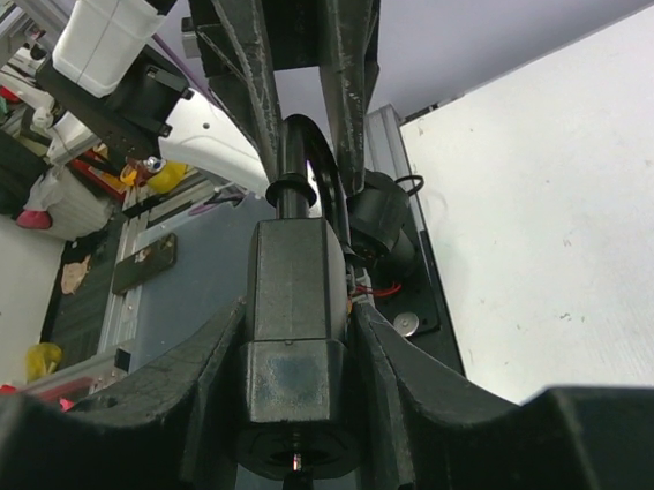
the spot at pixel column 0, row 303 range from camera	2.284 metres
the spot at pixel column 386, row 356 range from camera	0.099 metres
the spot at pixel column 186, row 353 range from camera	0.098 metres
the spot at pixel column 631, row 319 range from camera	0.464 metres
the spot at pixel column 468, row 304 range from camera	0.554 metres
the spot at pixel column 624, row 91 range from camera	0.592 metres
